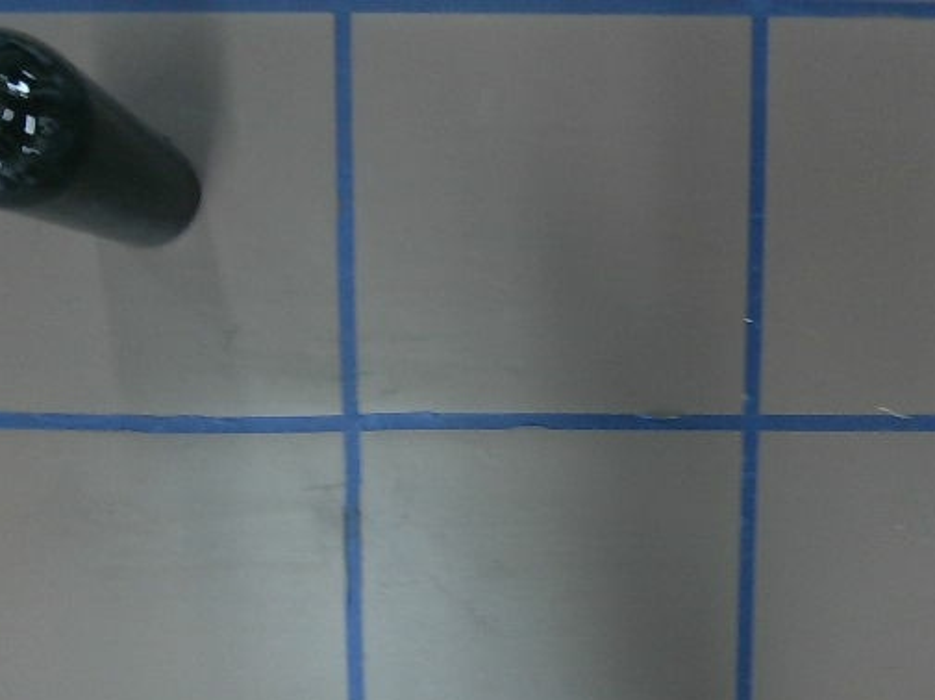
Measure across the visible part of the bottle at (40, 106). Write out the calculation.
Real size ≈ 6.6 cm
Opposite edges: (13, 208), (55, 52)
Apparent size = √((55 - 13)² + (208 - 52)²) = 162 px
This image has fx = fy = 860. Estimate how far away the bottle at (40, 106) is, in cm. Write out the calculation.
Distance = focal length · real size / apparent size = 860 · 6.6 / 162 = 35.0 cm
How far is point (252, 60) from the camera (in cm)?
49.3
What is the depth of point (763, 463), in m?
0.518
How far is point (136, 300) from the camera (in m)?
0.506
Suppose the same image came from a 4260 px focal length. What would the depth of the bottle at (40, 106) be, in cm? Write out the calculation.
Distance = focal length · real size / apparent size = 4260 · 6.6 / 162 = 173.6 cm
